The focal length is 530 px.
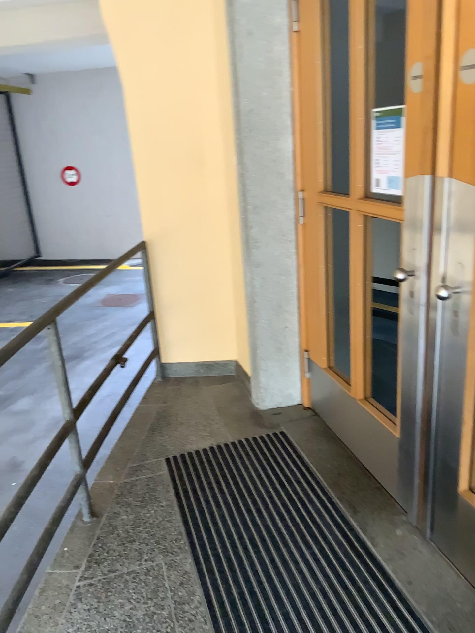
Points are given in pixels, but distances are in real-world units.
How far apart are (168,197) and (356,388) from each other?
1632 millimetres

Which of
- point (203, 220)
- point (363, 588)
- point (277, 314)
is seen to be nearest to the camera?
point (363, 588)

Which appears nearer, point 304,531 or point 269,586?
point 269,586

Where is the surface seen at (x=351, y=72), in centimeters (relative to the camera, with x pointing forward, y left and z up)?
(199, -43, 90)

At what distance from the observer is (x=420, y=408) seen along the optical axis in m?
1.88

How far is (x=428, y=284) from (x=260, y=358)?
53.6 inches

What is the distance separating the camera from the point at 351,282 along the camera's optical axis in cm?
220

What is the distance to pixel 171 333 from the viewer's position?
11.5ft

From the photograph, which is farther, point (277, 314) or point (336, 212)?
point (277, 314)

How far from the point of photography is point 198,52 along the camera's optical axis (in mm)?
2926

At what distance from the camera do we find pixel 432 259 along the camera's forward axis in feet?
5.59

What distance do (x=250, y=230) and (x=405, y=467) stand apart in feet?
4.52

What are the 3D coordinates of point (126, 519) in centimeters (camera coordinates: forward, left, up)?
(220, 46, -88)

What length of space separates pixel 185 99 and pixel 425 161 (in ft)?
5.85

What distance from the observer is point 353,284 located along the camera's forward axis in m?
2.19

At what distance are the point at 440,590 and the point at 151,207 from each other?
2432 millimetres

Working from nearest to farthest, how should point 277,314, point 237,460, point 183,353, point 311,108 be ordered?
point 311,108 → point 237,460 → point 277,314 → point 183,353

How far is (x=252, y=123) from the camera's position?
2.51 metres

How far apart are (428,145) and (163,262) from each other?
200 centimetres

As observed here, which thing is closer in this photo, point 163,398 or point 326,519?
point 326,519

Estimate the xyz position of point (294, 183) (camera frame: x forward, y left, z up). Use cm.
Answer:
(262, -29, 63)

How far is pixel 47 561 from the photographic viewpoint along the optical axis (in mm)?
1829

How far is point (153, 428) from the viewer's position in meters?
2.95
